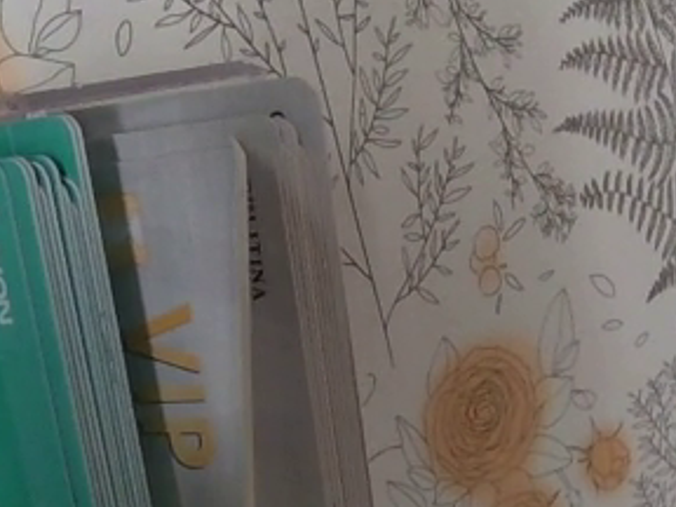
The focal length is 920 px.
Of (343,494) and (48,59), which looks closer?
(343,494)

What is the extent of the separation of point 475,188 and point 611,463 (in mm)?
105

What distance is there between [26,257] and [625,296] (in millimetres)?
215

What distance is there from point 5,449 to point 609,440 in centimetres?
21.3

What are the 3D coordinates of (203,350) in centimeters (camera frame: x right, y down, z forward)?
(-2.1, 1.5, 13.7)

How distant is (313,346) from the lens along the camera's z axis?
0.134 meters

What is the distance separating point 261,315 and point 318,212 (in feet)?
0.056

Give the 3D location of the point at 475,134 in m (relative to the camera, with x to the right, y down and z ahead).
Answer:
(0.036, -0.031, 0.249)

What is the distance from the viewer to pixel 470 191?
249 millimetres

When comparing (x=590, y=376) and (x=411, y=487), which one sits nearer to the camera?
(x=411, y=487)

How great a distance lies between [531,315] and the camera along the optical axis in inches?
10.51

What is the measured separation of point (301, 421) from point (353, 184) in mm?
100

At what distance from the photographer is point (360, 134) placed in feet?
0.745

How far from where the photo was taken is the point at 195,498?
0.144 m

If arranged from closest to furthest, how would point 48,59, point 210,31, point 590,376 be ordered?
point 48,59 → point 210,31 → point 590,376

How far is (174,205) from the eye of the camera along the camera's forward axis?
5.21 inches

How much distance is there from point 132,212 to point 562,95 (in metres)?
0.166

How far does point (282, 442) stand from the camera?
0.138 m

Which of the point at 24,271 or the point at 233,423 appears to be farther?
the point at 233,423

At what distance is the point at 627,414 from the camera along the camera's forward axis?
11.64 inches

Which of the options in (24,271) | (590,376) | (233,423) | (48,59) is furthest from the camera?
(590,376)

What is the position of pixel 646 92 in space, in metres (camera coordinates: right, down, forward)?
(0.092, -0.048, 0.287)

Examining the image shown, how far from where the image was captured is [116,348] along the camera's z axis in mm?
125
